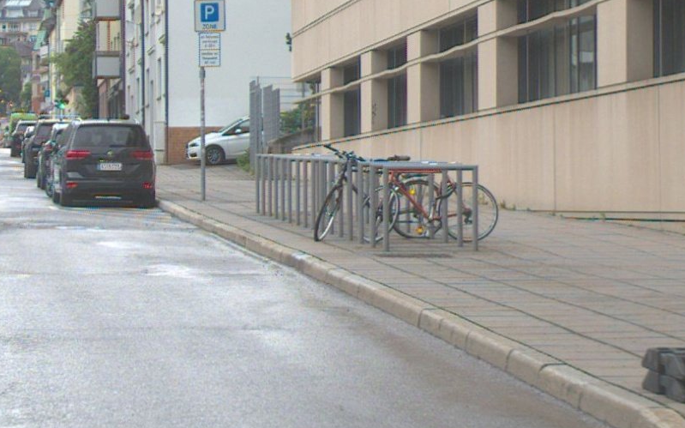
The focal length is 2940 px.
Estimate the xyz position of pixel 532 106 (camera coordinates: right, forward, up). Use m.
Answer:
(2.95, 45.68, 1.66)

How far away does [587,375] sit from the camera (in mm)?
15903

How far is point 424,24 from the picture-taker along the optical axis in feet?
189

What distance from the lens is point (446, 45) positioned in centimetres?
5486

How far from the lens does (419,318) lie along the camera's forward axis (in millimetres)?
21511

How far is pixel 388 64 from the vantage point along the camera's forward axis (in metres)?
63.0

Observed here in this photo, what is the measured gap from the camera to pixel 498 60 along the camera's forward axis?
2161 inches

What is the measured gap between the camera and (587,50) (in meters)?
46.6

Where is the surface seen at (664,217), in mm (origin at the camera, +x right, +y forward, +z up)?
(3998, 36669, -44)

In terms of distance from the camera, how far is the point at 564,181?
141 ft

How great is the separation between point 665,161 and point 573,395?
20819mm

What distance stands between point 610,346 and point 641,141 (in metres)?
20.0

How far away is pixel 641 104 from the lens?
123ft

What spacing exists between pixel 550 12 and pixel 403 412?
32030 mm

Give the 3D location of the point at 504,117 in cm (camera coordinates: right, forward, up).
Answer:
(266, 4828, 157)

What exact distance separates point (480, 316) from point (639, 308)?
1.42 metres

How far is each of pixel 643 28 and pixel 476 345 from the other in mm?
18738
